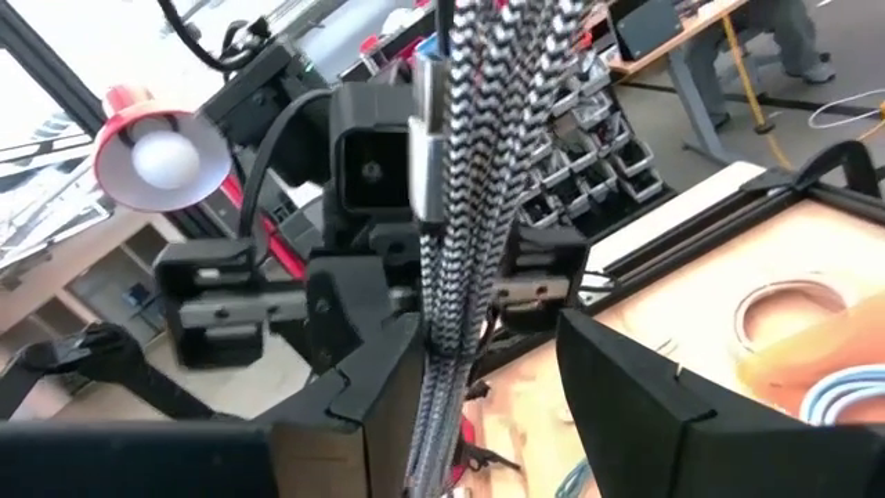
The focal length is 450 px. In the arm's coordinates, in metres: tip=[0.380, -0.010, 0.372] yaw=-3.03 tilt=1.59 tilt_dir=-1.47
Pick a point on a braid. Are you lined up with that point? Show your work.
Braid: at (470, 180)
Where the gripper would land if lowered straight down: below the picture
Error right in the picture ≈ 0.018 m
Error up in the picture ≈ -0.014 m (measured parallel to the ground, though from here the point appears above the landing spot)
Picture right, in the arm's axes = (cos(yaw), sin(yaw)) = (cos(-3.03), sin(-3.03)) = (-0.994, -0.111)
Picture up, in the arm's axes = (-sin(yaw), cos(yaw)) = (0.111, -0.994)
Move = error right × picture right + error up × picture up = 0.018 × (-0.994, -0.111) + (-0.014) × (0.111, -0.994) = (-0.019, 0.012) m
Target = tip + move = (0.380, -0.010) + (-0.019, 0.012) = (0.361, 0.002) m
Distance to move = √((-0.019)² + 0.012²) = 0.022 m
Lined up (within 0.02 m)? 0.022 ≥ 0.02, so no
